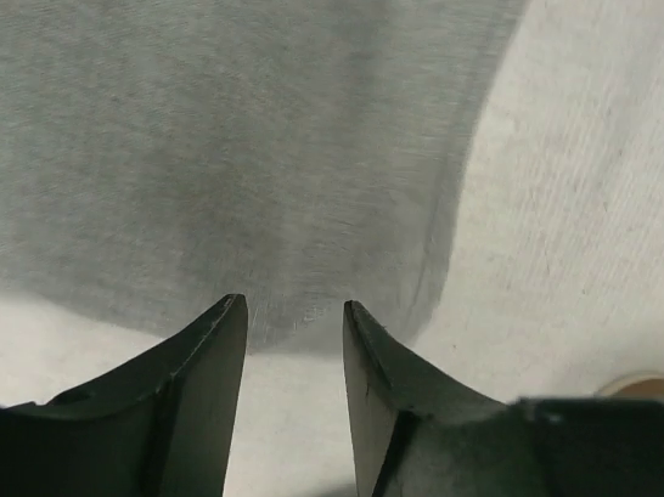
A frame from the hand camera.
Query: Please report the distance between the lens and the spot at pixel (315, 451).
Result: around 26 cm
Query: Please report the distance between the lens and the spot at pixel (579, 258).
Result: around 24 cm
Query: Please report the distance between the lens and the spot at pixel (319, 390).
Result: around 24 cm
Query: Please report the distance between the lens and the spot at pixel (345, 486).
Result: around 27 cm
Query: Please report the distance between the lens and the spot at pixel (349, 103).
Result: around 20 cm
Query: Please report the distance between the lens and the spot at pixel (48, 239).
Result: around 20 cm
